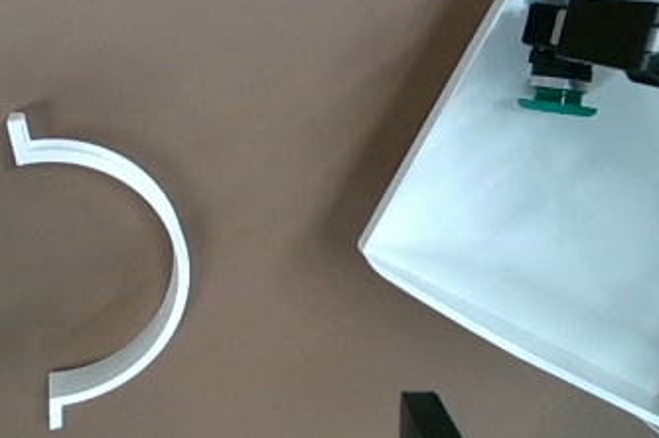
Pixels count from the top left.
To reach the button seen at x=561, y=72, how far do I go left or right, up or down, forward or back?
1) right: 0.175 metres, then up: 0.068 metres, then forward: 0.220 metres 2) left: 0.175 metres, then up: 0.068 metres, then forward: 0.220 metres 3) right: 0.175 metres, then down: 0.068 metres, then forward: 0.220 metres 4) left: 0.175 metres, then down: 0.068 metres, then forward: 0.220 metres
1) right: 0.175 metres, then up: 0.068 metres, then forward: 0.220 metres
